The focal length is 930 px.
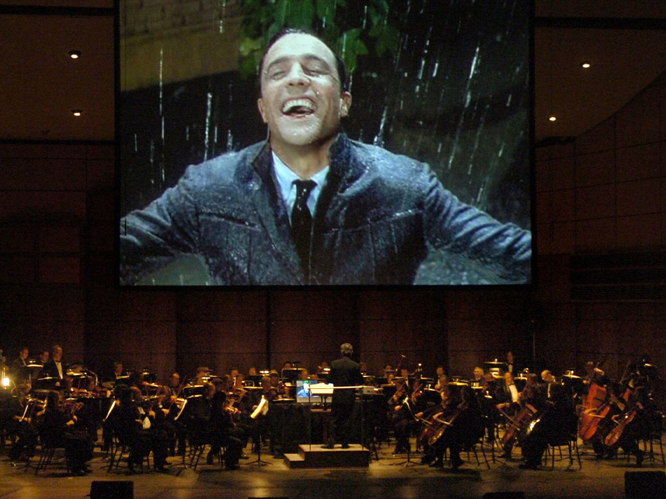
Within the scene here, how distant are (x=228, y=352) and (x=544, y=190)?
7.10 meters

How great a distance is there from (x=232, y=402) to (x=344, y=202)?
3.26 m

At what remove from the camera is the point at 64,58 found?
47.2 feet

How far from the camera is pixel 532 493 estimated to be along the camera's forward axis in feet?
33.7

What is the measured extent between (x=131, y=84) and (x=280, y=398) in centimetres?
468

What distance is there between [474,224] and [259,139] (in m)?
2.92

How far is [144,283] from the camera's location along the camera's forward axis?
11456 millimetres

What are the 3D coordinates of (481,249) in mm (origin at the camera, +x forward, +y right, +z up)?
(11850, 1872, 4)

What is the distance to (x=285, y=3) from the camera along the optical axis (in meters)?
11.6

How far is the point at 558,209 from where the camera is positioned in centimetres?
1849

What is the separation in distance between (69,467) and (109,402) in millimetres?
934

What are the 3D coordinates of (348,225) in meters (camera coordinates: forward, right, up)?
(11.62, 0.19, 0.30)

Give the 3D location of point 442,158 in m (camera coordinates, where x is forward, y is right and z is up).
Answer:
(11.84, 1.39, 1.16)

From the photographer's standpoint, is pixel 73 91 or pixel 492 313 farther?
pixel 492 313

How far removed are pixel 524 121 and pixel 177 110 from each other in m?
4.45

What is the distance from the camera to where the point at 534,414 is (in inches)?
474

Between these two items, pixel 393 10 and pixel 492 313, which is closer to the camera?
pixel 393 10

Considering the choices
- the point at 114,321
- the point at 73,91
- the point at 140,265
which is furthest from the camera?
the point at 114,321

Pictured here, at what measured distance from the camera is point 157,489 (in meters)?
10.5

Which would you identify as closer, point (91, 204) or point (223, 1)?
point (223, 1)

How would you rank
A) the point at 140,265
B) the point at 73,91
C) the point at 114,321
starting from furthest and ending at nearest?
the point at 114,321
the point at 73,91
the point at 140,265

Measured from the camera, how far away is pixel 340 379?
11.6 meters

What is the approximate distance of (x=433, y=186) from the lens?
11.8 metres
